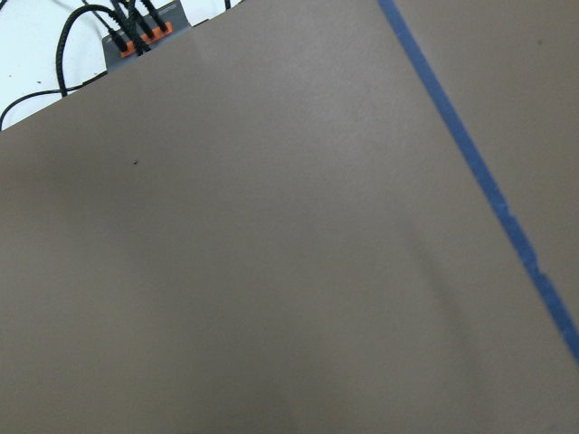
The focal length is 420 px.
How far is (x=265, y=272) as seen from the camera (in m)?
0.286

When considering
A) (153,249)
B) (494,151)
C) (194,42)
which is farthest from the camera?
(194,42)

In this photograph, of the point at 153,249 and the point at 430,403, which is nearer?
the point at 430,403

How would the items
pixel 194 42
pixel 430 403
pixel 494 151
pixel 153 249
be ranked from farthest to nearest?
pixel 194 42
pixel 153 249
pixel 494 151
pixel 430 403

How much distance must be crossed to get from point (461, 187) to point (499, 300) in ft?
0.247

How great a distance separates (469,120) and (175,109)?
8.34 inches

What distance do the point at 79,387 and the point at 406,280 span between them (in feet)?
0.776

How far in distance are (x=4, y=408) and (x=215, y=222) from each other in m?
0.202

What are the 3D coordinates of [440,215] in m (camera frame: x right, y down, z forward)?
(0.098, 0.000, 0.275)

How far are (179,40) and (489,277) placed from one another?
284mm

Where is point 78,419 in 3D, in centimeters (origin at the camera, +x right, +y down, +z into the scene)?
(-14.6, 14.1, 28.6)

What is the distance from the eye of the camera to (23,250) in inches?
12.47

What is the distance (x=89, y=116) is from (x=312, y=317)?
0.232 meters

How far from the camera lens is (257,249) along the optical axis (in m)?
0.290

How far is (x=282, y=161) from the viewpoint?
298 mm

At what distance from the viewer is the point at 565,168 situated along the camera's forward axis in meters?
0.268

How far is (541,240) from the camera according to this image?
0.861ft

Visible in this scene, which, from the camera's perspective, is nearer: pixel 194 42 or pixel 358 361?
pixel 358 361

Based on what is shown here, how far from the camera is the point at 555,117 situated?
27.4cm

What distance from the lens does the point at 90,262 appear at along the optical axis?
0.307m

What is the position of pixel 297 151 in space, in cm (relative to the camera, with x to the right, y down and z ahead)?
(0.5, -4.6, 29.7)

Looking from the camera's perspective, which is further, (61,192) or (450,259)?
(61,192)

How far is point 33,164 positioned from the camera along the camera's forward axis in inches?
12.93
